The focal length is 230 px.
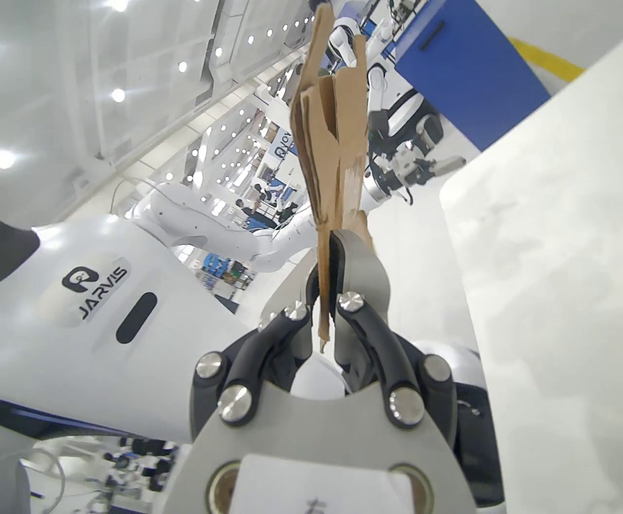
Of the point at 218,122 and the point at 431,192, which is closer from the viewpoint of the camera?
the point at 431,192

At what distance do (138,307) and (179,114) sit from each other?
6.28m

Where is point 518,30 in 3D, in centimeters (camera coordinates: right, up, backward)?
(175.6, 187.7, -182.4)

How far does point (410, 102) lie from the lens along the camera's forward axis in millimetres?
2068

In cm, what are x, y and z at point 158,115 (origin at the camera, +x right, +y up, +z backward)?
(-318.5, 264.2, -451.2)

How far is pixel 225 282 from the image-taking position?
4961 mm

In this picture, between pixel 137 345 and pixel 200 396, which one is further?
pixel 137 345

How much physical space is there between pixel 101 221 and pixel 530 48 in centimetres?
273.8

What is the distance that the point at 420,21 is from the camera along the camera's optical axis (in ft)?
3.76

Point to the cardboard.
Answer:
(332, 120)

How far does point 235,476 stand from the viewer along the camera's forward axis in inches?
1.86

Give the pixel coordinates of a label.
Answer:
[317, 504]

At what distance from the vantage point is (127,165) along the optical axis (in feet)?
14.12

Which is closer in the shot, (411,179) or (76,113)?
(411,179)

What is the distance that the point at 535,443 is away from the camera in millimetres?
250

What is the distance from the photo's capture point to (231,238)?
52.8 cm

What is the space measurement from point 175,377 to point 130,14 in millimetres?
4887

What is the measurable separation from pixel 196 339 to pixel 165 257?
5.42 inches

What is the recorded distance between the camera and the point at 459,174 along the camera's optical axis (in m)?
0.60
